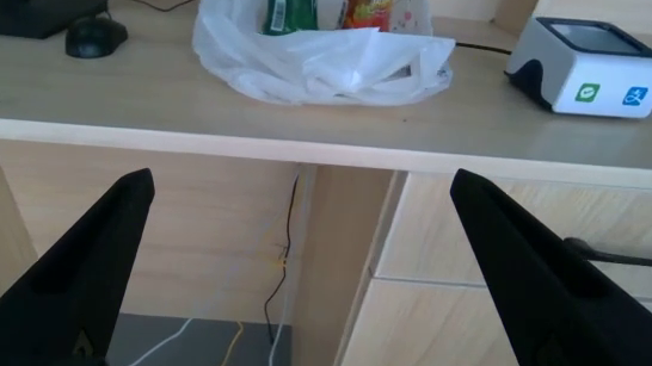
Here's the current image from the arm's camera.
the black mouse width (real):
6.7 cm
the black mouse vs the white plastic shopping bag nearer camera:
The white plastic shopping bag
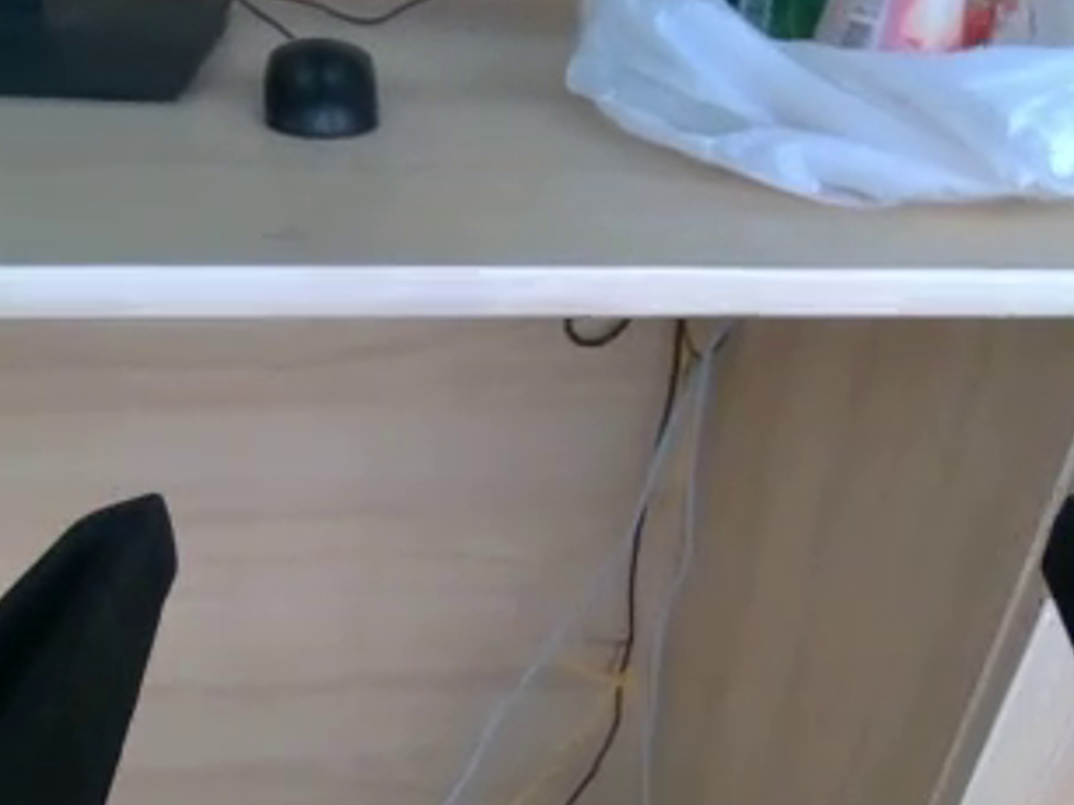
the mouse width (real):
4.7 cm
